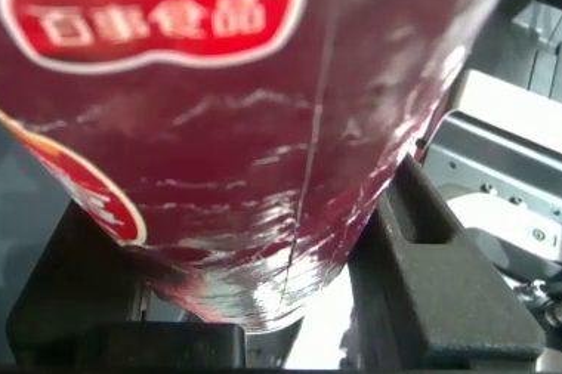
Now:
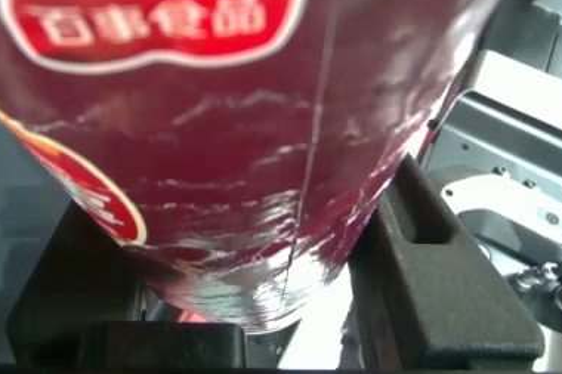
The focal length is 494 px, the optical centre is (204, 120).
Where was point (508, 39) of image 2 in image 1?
[490, 57]
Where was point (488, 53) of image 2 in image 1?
[472, 73]
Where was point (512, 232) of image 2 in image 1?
[500, 250]
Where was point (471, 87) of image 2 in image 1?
[455, 107]
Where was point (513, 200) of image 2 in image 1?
[501, 217]
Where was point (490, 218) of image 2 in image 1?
[479, 236]
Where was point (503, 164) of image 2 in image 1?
[490, 182]
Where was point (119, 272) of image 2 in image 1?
on the gripper
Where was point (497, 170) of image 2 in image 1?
[485, 188]
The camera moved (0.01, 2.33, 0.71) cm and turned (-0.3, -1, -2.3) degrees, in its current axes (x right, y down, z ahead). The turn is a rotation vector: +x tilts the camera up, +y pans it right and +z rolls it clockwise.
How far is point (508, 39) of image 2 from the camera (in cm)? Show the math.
Match in image 1: (490, 57)
Lens distortion: small
Without the rotation = (490, 57) rotated by (0.3, 1, 2.3) degrees = (504, 66)
Disparity in y = 66 - 39 = 27 px
Pixels from centre = 66 - 120 = -54 px
Depth = (focal length * move down - pixels from centre * move ahead) / disparity = (494 * 2.33 - (-54) * 0.71) / 27 = (1151.02 - (-38.34)) / 27 = 1189.36 / 27 = 44.1 cm
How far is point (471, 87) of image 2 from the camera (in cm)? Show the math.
Match in image 1: (455, 107)
Lens distortion: small
Without the rotation = (455, 107) rotated by (0.3, 1, 2.3) degrees = (466, 115)
Disparity in y = 115 - 87 = 28 px
Pixels from centre = 115 - 120 = -5 px
Depth = (focal length * move down - pixels from centre * move ahead) / disparity = (494 * 2.33 - (-5) * 0.71) / 28 = (1151.02 - (-3.55)) / 28 = 1154.57 / 28 = 41.2 cm
